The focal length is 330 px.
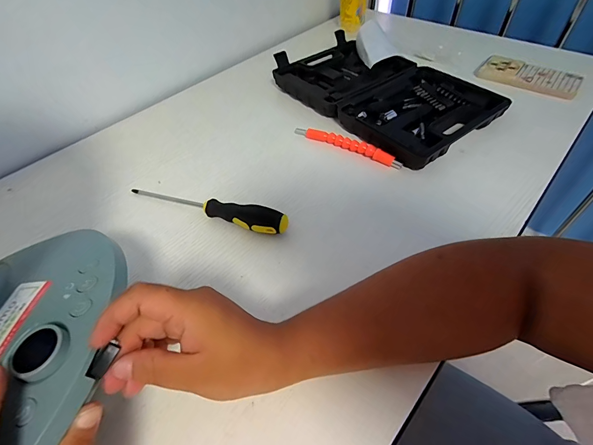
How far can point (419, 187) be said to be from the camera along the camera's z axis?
16.81 inches

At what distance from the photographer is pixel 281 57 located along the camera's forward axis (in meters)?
0.60

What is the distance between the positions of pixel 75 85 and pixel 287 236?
4.097 ft

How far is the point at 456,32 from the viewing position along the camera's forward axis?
743 millimetres

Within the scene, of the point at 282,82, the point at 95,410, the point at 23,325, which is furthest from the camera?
the point at 282,82

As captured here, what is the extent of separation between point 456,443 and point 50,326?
1.444 ft

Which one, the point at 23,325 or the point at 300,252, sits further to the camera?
the point at 300,252

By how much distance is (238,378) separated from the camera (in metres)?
0.20

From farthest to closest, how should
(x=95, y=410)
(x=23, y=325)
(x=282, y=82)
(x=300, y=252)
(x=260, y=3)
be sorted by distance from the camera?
(x=260, y=3) → (x=282, y=82) → (x=300, y=252) → (x=23, y=325) → (x=95, y=410)

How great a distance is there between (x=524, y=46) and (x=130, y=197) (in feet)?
2.62

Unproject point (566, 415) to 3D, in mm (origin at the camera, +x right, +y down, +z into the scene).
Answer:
(179, 128, 216)

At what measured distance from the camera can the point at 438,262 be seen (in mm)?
254

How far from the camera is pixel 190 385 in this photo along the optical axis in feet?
0.65

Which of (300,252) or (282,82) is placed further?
(282,82)

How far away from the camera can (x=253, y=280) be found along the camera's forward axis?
1.126ft

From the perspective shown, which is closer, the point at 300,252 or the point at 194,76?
the point at 300,252

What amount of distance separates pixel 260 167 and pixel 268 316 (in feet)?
0.77

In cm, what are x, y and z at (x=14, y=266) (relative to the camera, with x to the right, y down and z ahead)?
(-24.3, 3.8, 28.0)

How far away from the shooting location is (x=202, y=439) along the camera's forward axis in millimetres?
253

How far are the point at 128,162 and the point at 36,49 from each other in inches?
36.71

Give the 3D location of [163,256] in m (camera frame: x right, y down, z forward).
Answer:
(-0.150, 0.038, 0.369)

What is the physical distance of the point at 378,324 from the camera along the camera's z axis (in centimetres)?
23.7

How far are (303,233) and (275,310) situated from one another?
0.329ft
